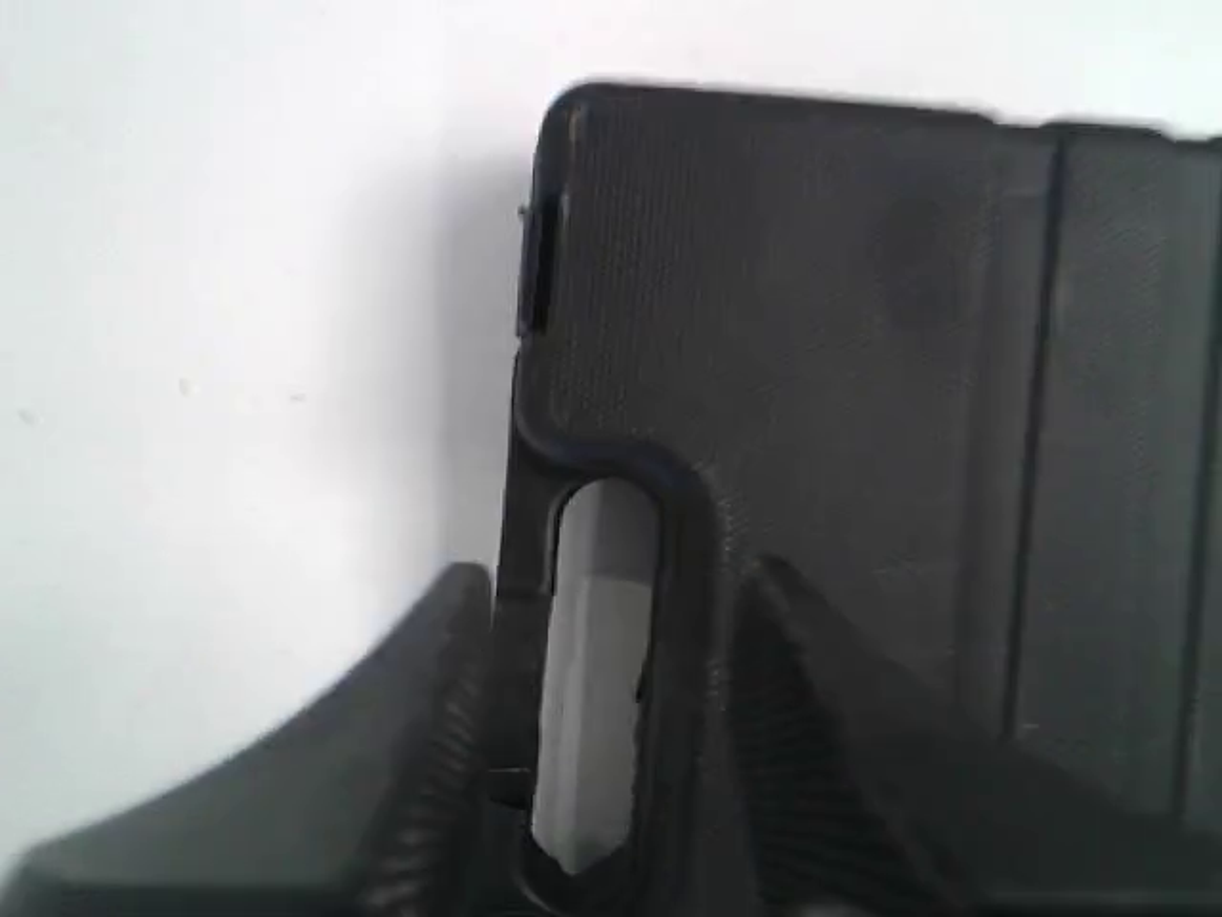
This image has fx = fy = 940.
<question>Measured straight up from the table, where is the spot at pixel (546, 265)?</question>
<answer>2.2 inches.</answer>
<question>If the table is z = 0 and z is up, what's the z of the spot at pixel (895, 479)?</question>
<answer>2.3 inches.</answer>
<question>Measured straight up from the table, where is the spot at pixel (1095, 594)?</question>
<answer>2.2 inches.</answer>
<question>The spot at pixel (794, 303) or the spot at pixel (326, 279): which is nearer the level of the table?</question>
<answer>The spot at pixel (326, 279).</answer>
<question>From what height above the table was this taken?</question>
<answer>10.8 inches.</answer>
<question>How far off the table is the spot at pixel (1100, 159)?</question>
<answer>2.2 inches.</answer>
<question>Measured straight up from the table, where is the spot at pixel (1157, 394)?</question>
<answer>2.2 inches.</answer>
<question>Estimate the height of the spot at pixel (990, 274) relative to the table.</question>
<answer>2.3 inches.</answer>
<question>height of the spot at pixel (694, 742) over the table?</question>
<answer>2.3 inches.</answer>
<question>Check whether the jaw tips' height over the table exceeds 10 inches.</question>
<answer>No.</answer>
